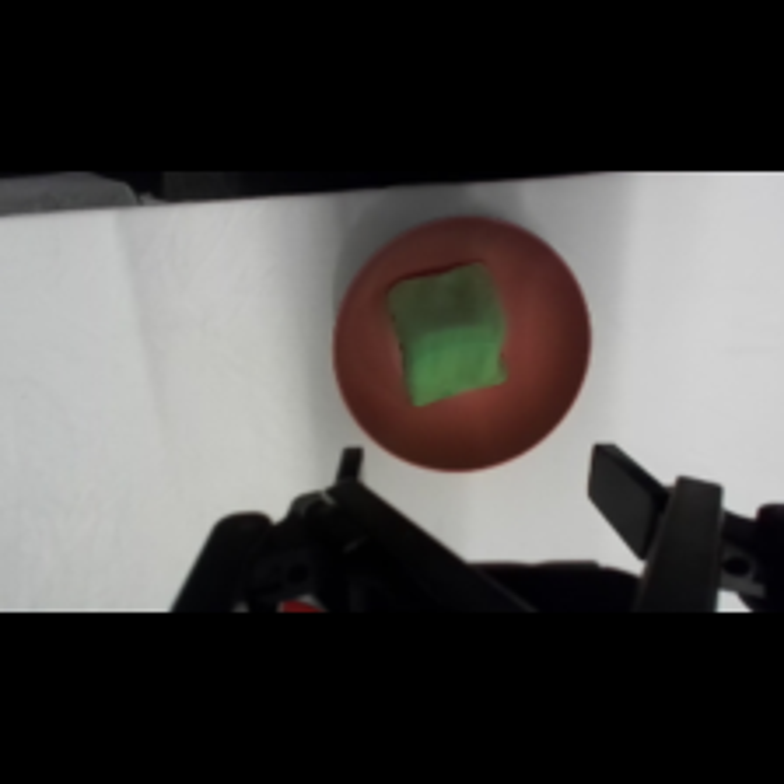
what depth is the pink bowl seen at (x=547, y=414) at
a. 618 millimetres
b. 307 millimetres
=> b.
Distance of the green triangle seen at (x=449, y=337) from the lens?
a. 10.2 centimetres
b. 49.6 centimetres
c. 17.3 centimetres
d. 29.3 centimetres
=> d.
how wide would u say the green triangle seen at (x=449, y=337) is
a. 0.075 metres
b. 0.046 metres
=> a.
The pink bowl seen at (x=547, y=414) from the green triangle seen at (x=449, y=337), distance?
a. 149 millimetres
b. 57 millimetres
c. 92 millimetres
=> c.
